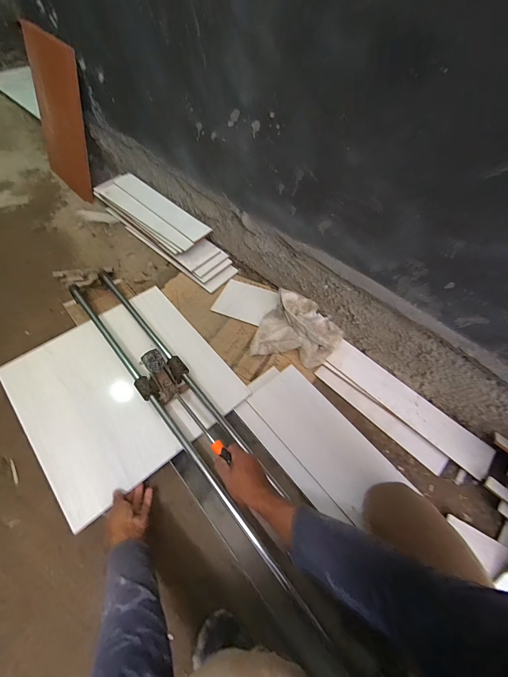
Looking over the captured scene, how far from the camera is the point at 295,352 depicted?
3.021 feet

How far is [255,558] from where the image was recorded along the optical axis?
0.651 metres

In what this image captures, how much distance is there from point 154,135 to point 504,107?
96.6 centimetres

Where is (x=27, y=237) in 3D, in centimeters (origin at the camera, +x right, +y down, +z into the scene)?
(-92.4, -41.2, 122.9)

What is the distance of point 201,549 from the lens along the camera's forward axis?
2.256ft

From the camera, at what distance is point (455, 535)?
571 millimetres

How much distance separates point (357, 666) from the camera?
0.552 meters

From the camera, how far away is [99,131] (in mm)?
1271

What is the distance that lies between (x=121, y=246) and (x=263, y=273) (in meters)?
0.605

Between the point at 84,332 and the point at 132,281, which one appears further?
the point at 132,281

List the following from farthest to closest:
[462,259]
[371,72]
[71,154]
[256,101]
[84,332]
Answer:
[71,154] → [84,332] → [256,101] → [462,259] → [371,72]

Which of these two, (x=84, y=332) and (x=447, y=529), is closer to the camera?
(x=447, y=529)

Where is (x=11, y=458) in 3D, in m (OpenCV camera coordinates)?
(-0.627, 0.309, 0.778)

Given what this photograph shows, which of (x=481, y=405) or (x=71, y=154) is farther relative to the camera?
(x=71, y=154)

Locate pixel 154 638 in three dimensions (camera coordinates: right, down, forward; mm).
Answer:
(-130, 390, 392)

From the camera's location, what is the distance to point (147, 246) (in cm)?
120.5

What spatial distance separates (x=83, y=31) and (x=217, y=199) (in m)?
0.682

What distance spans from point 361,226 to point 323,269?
0.191 meters

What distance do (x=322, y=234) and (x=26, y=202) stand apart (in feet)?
4.630

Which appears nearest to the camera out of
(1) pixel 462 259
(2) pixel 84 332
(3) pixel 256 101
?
(1) pixel 462 259

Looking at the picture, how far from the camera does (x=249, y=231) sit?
3.138 feet

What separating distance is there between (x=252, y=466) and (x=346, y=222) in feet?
1.816

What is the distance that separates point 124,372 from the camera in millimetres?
808
